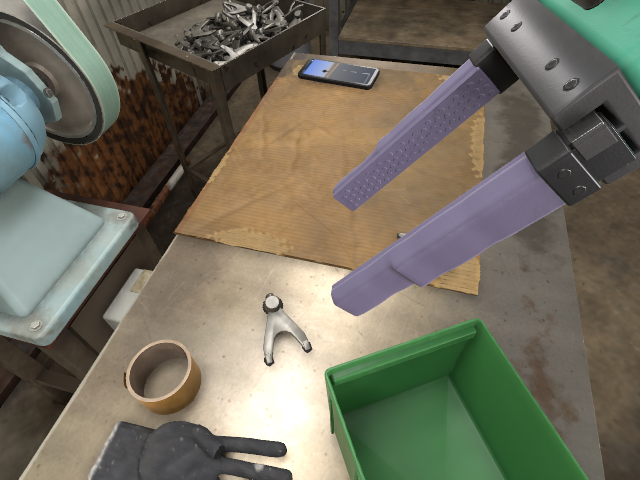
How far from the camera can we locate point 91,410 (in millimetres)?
445

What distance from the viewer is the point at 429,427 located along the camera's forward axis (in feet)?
1.373

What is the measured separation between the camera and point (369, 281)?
0.171m

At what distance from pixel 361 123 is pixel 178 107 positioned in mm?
1296

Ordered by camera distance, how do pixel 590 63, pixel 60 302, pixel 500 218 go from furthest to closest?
1. pixel 60 302
2. pixel 500 218
3. pixel 590 63

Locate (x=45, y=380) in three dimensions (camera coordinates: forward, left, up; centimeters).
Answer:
(96.4, 65.5, -33.5)

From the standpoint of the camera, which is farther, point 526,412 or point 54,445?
point 54,445

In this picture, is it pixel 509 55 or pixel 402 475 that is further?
pixel 402 475

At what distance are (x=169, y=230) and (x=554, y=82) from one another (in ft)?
4.922

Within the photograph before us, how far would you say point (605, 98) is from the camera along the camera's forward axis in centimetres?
11.5

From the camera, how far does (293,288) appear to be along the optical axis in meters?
0.538

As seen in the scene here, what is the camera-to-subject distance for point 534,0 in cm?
15.6

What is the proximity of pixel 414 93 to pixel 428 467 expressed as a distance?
677 millimetres

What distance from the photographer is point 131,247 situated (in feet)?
2.626

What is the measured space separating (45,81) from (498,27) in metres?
0.798

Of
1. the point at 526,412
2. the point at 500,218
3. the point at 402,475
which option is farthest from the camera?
the point at 402,475

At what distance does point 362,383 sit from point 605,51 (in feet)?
1.083

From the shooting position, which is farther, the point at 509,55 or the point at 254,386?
the point at 254,386

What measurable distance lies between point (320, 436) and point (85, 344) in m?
0.538

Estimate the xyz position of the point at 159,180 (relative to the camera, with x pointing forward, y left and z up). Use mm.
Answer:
(1615, 641, 238)

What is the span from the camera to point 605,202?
1.506m

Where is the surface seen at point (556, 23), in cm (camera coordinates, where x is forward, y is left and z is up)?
(13.9, -8.1, 7.4)

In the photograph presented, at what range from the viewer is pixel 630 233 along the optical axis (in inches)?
55.44
